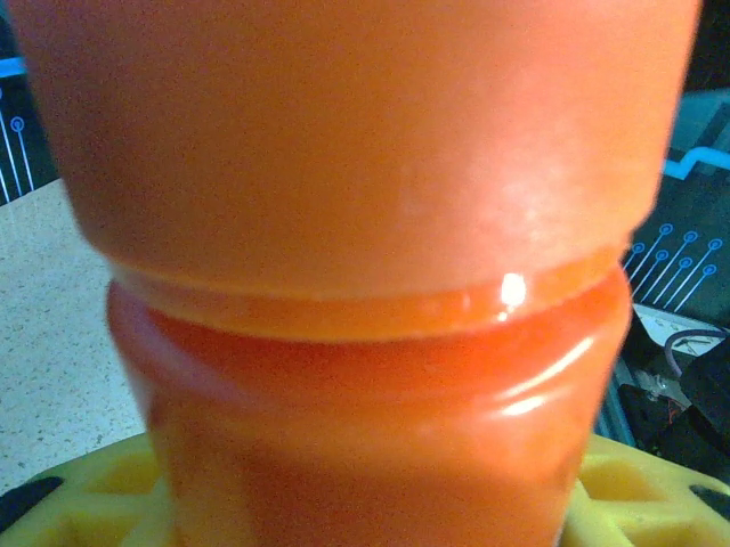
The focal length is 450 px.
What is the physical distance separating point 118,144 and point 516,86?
3.4 cm

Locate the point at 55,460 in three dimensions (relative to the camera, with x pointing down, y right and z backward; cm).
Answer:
(13.4, -22.0, -31.1)

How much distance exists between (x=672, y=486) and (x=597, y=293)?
3.4cm

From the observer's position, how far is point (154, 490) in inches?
2.38

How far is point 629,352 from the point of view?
0.56m

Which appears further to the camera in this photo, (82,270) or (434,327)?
(82,270)

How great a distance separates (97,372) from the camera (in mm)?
375

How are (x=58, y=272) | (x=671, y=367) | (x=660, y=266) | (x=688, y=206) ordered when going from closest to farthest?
1. (x=58, y=272)
2. (x=671, y=367)
3. (x=688, y=206)
4. (x=660, y=266)

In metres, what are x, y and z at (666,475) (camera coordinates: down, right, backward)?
(0.030, 0.044, -0.064)

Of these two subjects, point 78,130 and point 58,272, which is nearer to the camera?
point 78,130

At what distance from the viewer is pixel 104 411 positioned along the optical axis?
349mm

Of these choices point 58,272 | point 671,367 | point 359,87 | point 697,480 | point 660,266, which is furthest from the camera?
point 660,266

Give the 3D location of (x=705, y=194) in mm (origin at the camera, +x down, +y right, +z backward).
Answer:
(-106, 459, -592)

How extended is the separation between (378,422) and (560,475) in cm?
2.5

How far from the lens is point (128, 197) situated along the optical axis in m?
0.04

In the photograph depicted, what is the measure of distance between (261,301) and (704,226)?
75.3 cm

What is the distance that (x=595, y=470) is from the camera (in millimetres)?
68

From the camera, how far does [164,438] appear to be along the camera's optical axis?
0.05m

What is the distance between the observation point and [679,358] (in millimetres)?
525

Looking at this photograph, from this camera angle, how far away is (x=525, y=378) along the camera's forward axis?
0.04 meters

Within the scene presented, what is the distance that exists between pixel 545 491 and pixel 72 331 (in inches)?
18.01

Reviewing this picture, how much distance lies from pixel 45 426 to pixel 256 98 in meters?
0.40

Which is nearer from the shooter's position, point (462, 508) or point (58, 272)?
point (462, 508)
